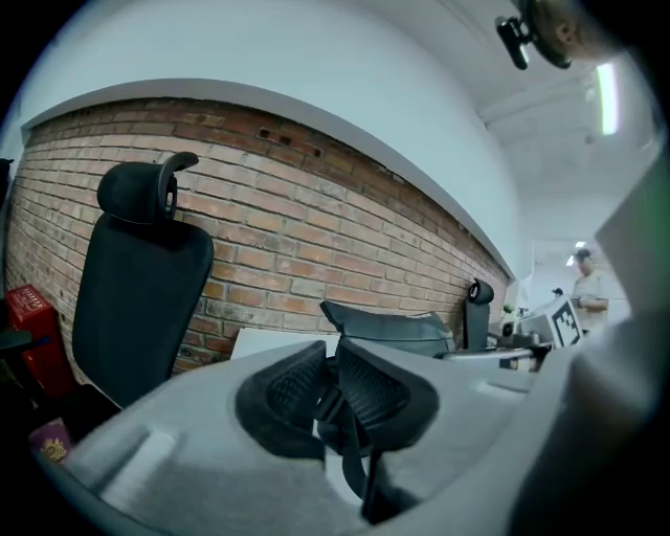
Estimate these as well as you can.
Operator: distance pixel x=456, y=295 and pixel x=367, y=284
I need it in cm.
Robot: 76.7 cm
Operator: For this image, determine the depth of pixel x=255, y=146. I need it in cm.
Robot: 39.8 cm
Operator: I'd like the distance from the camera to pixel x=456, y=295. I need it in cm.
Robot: 90.0 cm
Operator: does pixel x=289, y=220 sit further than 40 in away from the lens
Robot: nope
